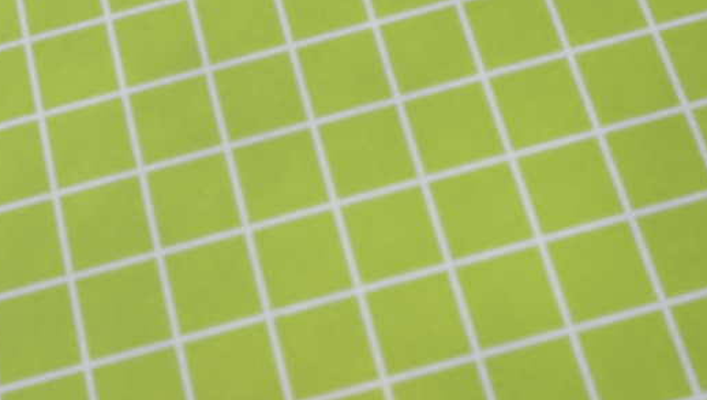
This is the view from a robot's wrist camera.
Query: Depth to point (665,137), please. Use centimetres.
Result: 13.7 centimetres.
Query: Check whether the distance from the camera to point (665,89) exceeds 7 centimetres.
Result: Yes.
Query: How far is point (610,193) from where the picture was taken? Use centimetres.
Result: 13.5 centimetres.
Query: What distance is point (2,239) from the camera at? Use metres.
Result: 0.138 metres.
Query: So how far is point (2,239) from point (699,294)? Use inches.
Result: 4.0 inches.
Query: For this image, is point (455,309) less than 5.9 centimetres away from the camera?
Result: No.
